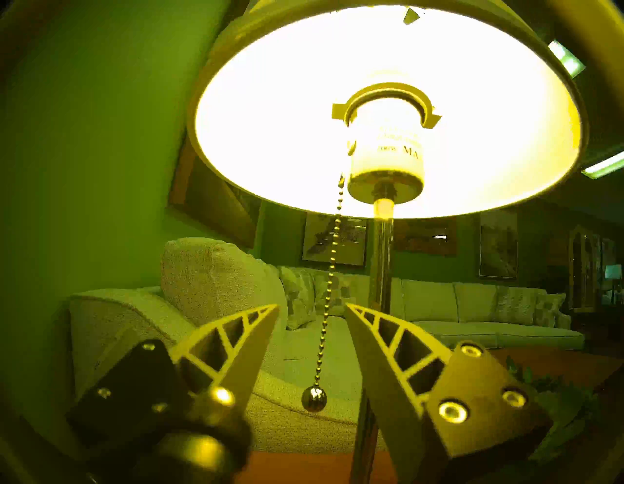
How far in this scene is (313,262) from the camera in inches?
108.46

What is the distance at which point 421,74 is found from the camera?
115mm

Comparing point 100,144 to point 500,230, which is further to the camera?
point 500,230

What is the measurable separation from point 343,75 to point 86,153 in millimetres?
516

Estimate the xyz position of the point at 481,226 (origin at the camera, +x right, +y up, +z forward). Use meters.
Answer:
(2.337, 0.189, 3.037)

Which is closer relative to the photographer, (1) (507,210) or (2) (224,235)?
(2) (224,235)

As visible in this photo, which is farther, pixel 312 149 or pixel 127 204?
pixel 127 204

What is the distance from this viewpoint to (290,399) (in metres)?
0.375

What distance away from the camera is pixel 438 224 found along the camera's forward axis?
3018 mm

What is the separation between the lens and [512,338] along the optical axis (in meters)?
1.851

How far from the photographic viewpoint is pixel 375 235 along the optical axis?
0.136m

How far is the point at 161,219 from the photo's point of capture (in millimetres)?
684

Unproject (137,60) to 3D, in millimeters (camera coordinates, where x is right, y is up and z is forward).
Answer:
(-405, 419, 440)

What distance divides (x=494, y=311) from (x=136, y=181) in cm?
340.5

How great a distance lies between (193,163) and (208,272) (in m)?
0.460

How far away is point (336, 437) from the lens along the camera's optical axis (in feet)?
1.132

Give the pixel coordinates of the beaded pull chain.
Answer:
(333, 266)

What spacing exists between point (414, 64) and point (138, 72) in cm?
65.4
